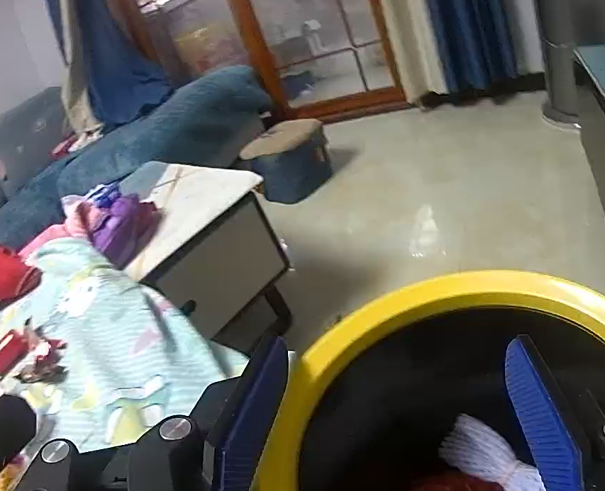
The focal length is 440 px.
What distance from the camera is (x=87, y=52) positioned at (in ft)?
7.41

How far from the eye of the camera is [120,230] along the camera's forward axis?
0.83 metres

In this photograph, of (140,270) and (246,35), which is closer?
(140,270)

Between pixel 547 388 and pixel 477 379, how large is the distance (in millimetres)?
302

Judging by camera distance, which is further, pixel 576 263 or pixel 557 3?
pixel 557 3

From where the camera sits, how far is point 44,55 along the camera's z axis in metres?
2.75

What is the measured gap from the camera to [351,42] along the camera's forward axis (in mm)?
2172

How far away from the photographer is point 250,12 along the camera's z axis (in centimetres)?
220.3

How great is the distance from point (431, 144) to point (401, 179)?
0.27 m

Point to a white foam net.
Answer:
(493, 455)

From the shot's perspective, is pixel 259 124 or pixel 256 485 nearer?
pixel 256 485

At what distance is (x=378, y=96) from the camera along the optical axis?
2.18 m

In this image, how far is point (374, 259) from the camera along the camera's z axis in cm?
124.2

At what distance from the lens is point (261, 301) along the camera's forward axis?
1084mm

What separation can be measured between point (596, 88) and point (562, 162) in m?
0.65

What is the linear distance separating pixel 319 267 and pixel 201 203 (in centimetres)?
49.4

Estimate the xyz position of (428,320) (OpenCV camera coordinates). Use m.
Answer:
(0.098, 0.060, 0.328)

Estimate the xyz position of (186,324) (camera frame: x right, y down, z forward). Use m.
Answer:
(-0.097, 0.064, 0.345)
